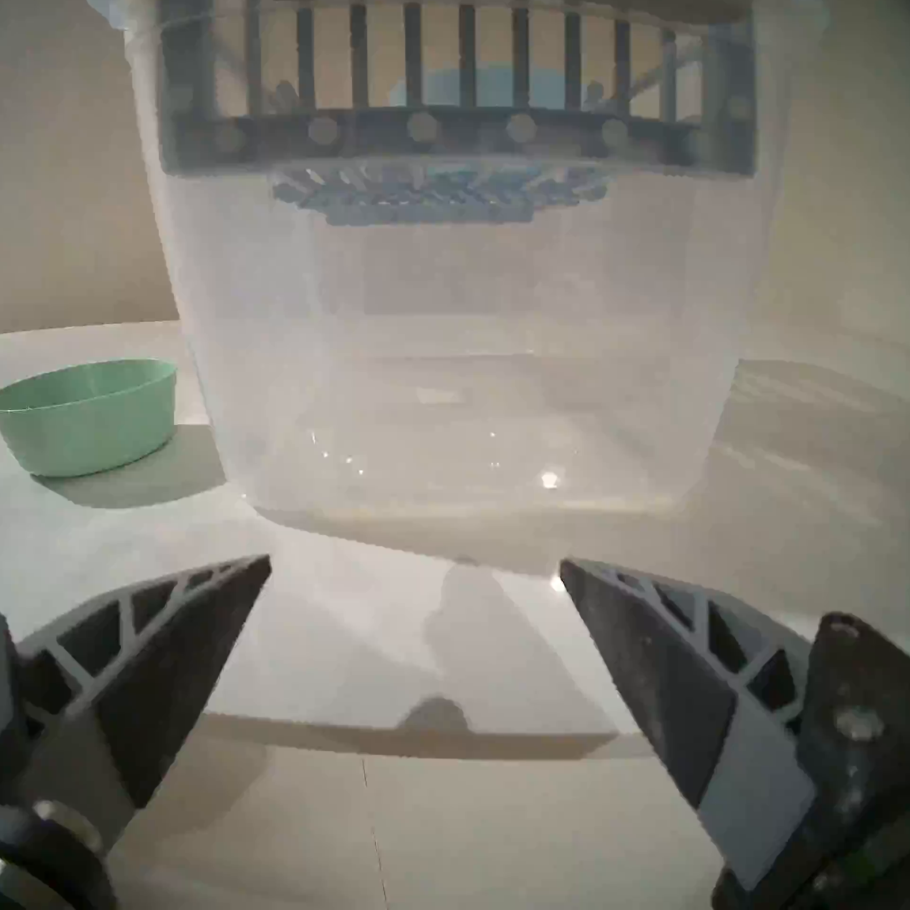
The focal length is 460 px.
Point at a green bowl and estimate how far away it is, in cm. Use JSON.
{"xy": [85, 415], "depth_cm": 22.8}
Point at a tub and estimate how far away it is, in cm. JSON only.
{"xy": [466, 364], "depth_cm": 18.0}
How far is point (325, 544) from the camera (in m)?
0.191
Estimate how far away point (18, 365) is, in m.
0.573
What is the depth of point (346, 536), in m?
0.196
